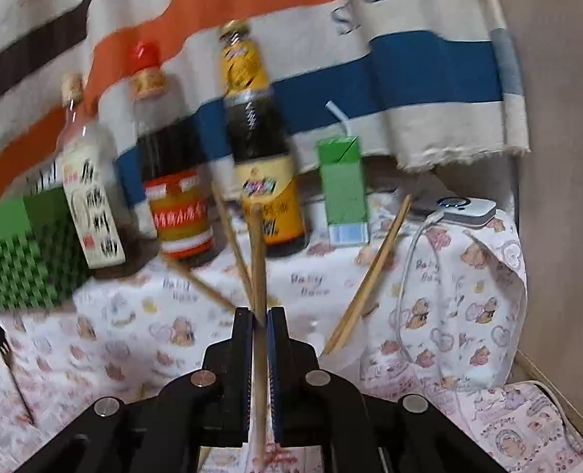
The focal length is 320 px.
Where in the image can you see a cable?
(409,272)

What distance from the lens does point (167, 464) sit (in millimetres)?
47

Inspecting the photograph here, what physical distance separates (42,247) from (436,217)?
1.400 ft

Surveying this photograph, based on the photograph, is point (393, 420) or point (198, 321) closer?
point (393, 420)

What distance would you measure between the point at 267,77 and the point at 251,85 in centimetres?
2.4

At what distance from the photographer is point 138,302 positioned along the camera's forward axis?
0.995ft

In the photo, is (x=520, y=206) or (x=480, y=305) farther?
(x=480, y=305)

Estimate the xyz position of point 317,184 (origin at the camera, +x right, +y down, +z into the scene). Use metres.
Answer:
(0.034, -0.068, 0.409)

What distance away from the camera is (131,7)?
268 mm

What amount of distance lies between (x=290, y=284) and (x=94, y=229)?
0.746 feet

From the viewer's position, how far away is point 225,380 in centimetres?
8.0

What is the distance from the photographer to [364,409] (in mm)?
66

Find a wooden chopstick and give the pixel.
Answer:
[258, 259]

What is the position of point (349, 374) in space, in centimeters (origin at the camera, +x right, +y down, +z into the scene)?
(5.0, 11.5, 24.2)

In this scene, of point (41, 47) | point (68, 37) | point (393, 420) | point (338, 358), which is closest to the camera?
point (393, 420)

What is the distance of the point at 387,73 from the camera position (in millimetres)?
232

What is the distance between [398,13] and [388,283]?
25.5cm

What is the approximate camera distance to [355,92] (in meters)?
0.316

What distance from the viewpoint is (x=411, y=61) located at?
0.711ft
